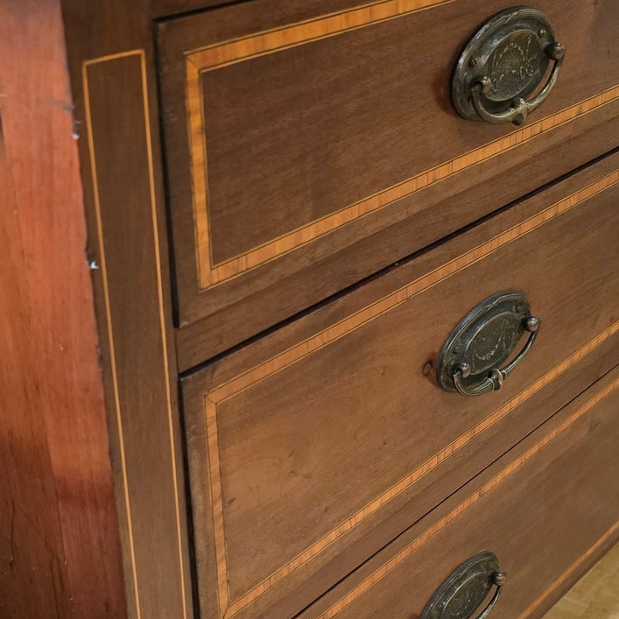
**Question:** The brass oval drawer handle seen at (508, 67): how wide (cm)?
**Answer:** 7.7

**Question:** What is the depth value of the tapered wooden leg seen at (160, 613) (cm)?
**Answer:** 99.7

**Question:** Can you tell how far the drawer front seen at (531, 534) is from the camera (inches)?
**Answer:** 53.2

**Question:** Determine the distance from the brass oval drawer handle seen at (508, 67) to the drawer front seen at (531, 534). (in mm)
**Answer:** 422

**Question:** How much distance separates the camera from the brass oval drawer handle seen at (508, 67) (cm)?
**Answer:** 105.6

